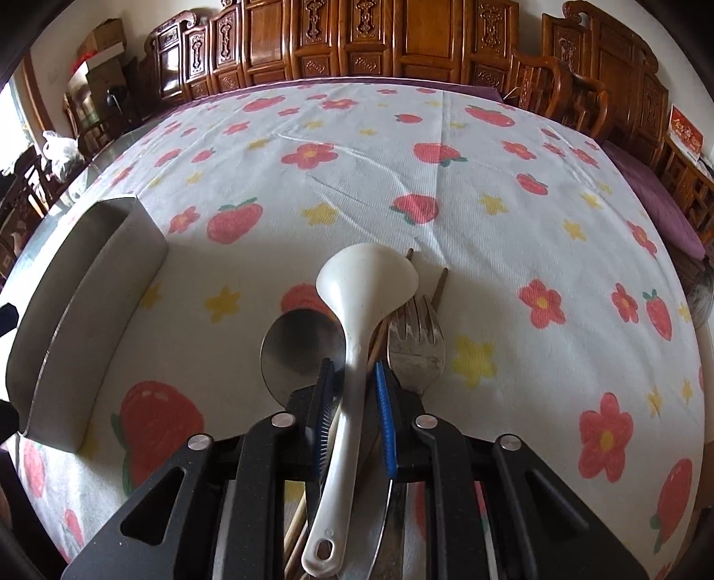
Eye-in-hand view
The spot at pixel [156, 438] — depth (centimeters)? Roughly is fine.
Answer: approximately 11 cm
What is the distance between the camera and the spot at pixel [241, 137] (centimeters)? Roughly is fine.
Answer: approximately 30 cm
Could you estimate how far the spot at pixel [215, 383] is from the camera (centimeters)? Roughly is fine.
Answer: approximately 13 cm
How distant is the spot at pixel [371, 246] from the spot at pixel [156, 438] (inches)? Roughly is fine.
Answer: approximately 7 in
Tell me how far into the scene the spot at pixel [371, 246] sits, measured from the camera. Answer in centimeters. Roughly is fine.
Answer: approximately 14 cm
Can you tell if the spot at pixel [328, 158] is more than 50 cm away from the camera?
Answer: no
